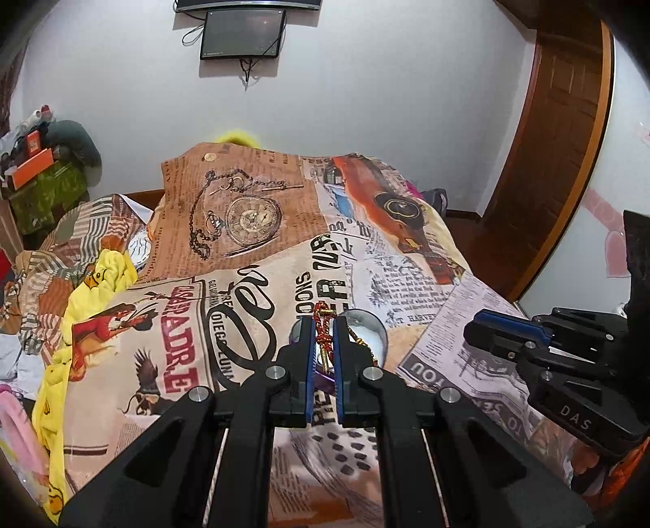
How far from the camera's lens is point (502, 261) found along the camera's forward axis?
63.86 inches

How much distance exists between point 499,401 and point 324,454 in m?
0.194

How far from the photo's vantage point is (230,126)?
1144mm

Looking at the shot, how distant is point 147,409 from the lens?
0.530ft

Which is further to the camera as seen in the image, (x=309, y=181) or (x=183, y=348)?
(x=309, y=181)

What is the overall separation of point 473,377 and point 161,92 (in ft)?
5.259

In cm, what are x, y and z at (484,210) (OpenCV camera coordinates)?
(146.2, -47.5, 193.4)

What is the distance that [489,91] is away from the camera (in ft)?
4.049

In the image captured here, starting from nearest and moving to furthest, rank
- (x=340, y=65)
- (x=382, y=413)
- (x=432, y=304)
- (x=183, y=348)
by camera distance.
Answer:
(x=382, y=413), (x=183, y=348), (x=432, y=304), (x=340, y=65)

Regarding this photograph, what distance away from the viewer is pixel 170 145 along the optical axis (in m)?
1.091

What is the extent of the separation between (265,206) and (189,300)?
0.309m

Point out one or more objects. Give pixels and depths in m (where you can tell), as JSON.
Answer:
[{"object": "wooden door", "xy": [560, 134]}, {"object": "tray", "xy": [372, 329], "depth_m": 0.262}]

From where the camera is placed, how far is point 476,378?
235mm

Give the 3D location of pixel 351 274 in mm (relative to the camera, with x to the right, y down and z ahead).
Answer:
(36, 18, 350)

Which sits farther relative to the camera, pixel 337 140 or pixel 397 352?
pixel 337 140

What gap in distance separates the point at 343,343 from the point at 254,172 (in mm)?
573

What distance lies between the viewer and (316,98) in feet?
3.791

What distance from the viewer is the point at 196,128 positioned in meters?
1.086
